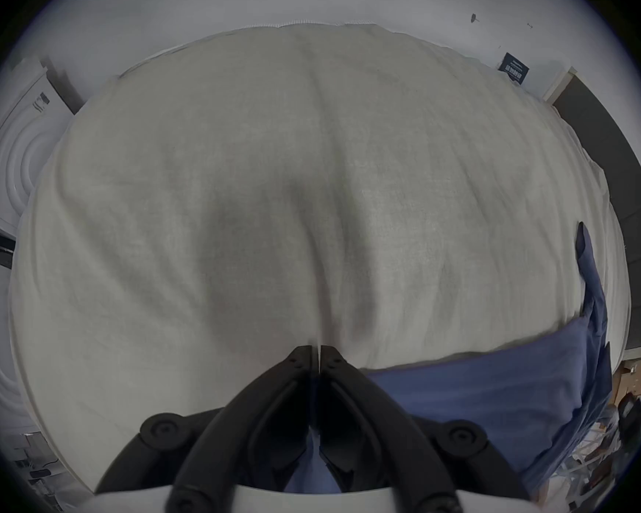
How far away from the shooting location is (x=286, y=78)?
0.191 meters

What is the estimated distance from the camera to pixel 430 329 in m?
0.116

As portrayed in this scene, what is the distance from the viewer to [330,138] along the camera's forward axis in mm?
156

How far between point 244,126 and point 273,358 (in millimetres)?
190

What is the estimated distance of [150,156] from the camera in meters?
0.150

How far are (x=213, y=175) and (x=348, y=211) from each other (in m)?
0.108

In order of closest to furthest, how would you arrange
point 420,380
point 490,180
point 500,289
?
point 420,380 < point 500,289 < point 490,180

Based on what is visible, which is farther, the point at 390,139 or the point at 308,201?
the point at 390,139

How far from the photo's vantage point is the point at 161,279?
0.118m

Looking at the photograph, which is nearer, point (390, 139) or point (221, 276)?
point (221, 276)

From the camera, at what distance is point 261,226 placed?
131 mm

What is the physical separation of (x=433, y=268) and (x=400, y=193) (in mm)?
59

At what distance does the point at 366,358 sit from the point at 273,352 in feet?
0.179

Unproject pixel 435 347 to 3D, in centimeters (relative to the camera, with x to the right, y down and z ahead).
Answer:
(7.4, 5.8, 11.3)

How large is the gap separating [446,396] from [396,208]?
0.133m

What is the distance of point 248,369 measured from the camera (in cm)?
10.6

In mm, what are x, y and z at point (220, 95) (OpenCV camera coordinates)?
(-117, -191, 179)

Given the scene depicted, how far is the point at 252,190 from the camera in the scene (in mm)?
138

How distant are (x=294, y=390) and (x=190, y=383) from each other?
8.4 centimetres

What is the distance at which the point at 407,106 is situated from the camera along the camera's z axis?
18.0 centimetres

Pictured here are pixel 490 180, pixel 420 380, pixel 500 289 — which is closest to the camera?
pixel 420 380

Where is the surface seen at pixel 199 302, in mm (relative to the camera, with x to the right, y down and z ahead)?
(-77, 29, 116)

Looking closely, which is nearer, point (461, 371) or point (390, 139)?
point (461, 371)
